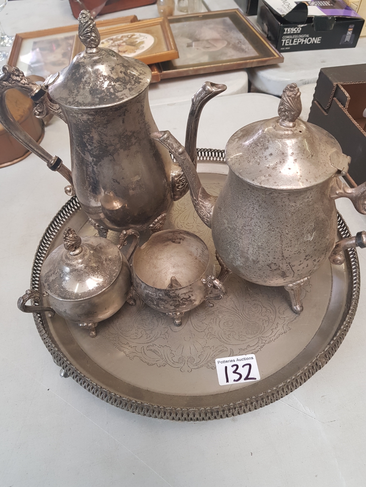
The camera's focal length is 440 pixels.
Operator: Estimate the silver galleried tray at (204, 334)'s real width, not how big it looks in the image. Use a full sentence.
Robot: From the image, the width of the silver galleried tray at (204, 334) is estimated at 34.3 cm.
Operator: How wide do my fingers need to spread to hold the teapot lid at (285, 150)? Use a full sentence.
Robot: The width of the teapot lid at (285, 150) is 10.7 cm.
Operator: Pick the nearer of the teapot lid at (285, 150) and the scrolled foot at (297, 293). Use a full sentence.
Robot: Comparing the teapot lid at (285, 150) with the scrolled foot at (297, 293), the nearer to the camera is the teapot lid.
